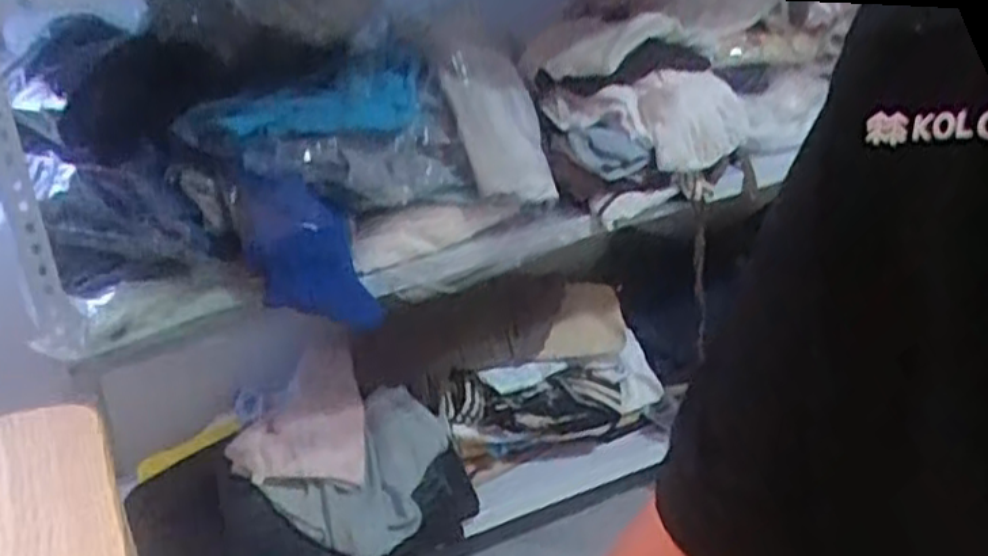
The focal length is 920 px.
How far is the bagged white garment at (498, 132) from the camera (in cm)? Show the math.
Opposite edges: (469, 44), (523, 198)
Physical size ≈ 23.5 cm
Apparent size = √((523 - 469)² + (198 - 44)²) = 163 px
Depth = focal length · physical size / apparent size = 920 · 23.5 / 163 = 132.6 cm
